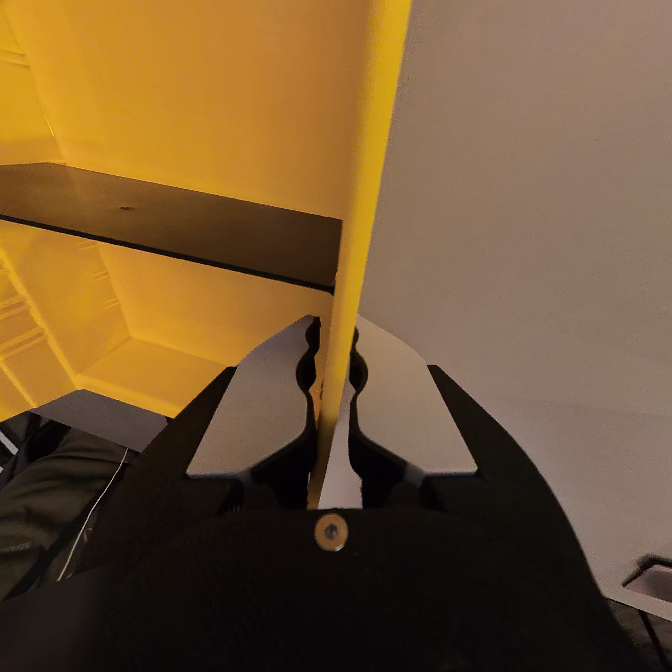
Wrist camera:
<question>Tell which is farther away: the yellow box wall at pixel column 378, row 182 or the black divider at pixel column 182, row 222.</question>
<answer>I'd go with the black divider.</answer>
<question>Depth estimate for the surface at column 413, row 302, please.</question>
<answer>Maybe 16.2 cm.</answer>
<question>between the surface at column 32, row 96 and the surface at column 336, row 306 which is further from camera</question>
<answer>The surface at column 32, row 96 is the farther one.</answer>
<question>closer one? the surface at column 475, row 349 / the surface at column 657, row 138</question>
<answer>The surface at column 657, row 138, I think.</answer>
